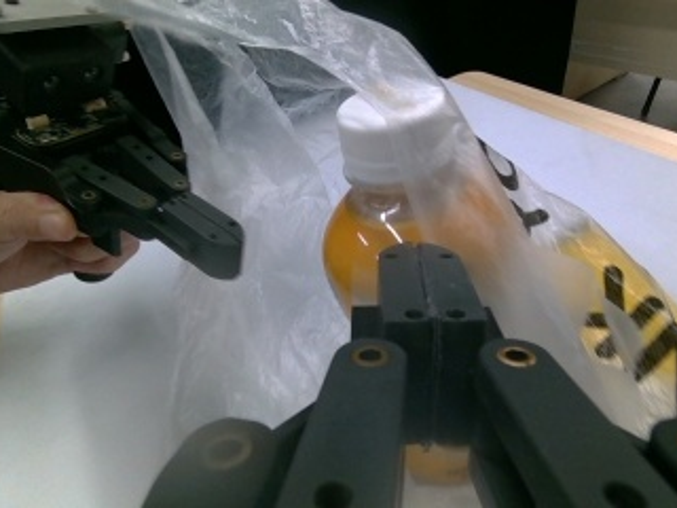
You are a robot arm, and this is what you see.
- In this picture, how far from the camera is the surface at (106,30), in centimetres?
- Around 21.0 centimetres.
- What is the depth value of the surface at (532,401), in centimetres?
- 5.8 centimetres from the camera.
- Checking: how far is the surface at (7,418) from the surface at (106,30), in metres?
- About 0.248 metres apart.
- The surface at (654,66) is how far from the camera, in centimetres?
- About 135.2 centimetres.
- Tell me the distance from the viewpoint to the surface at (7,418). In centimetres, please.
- It's roughly 30.6 centimetres from the lens.
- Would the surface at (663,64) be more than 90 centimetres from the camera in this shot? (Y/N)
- Y
